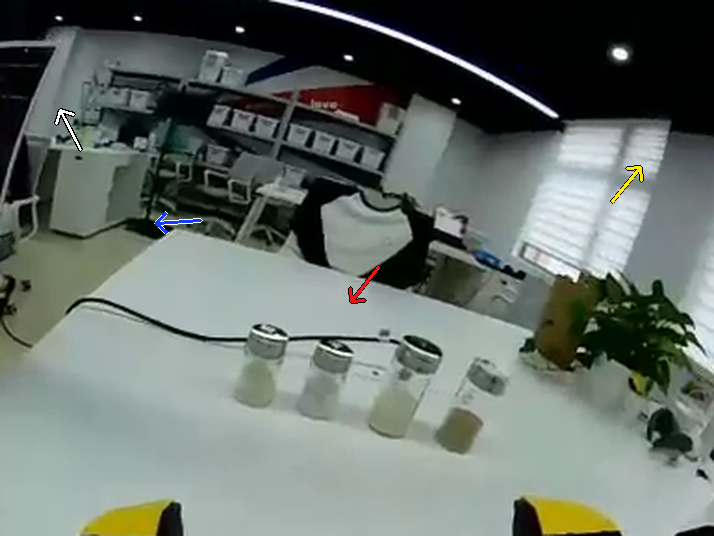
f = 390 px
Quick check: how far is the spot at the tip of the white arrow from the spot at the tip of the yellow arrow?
around 22.3 feet
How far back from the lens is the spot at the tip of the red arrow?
around 3.1 feet
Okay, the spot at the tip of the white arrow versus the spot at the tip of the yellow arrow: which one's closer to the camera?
the spot at the tip of the yellow arrow
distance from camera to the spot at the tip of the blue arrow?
around 11.9 feet
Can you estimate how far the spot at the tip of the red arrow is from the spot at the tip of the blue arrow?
around 11.2 feet
